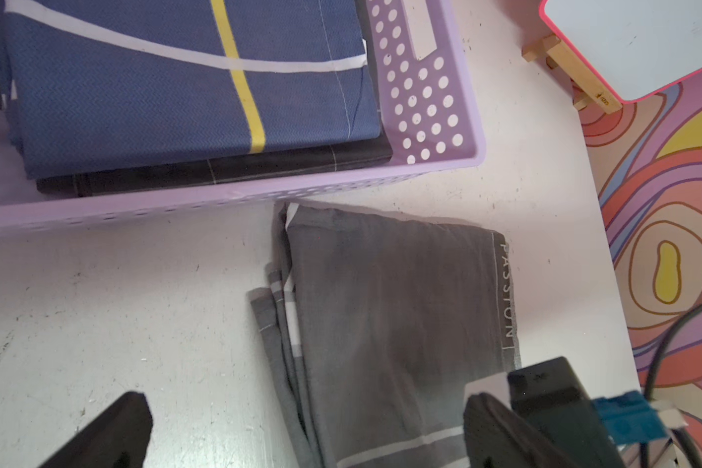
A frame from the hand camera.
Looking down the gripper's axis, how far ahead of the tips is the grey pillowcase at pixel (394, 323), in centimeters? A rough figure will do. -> 15 cm.
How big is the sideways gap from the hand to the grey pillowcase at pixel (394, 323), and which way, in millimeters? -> For the grey pillowcase at pixel (394, 323): 75 mm to the right.
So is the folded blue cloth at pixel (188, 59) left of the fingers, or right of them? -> left
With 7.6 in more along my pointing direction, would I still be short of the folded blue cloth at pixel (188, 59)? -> nope
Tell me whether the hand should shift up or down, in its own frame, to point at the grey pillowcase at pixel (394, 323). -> For pointing at the grey pillowcase at pixel (394, 323), the required vertical shift in the end effector's frame is down.
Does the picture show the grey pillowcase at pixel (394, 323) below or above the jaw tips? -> The grey pillowcase at pixel (394, 323) appears above the jaw tips in the picture.
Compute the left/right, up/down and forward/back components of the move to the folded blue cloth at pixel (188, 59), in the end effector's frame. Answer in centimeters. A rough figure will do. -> In gripper coordinates, the offset from the fingertips to the folded blue cloth at pixel (188, 59) is 6 cm to the left, 8 cm up and 14 cm forward.
